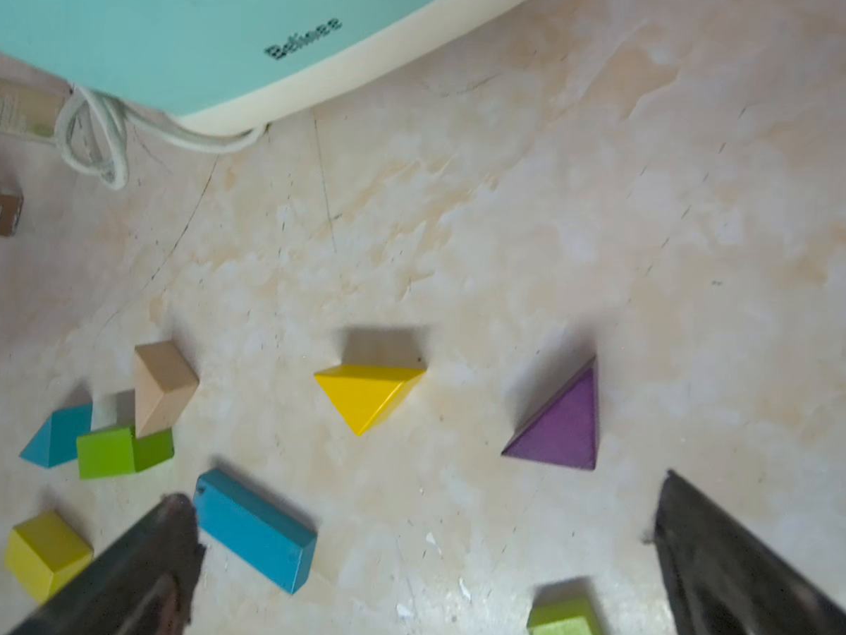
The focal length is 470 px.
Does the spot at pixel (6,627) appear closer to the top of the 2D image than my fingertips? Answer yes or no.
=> No.
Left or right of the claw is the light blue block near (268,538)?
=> Left.
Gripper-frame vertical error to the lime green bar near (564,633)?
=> 16.0 centimetres down.
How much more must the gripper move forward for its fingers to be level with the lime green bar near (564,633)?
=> About 6.1 centimetres.
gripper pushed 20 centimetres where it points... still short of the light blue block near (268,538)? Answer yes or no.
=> No.
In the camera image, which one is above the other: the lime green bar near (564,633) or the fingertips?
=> The fingertips.
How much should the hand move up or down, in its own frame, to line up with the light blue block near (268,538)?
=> 19.2 centimetres down.
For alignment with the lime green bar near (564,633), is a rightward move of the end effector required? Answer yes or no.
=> Yes.
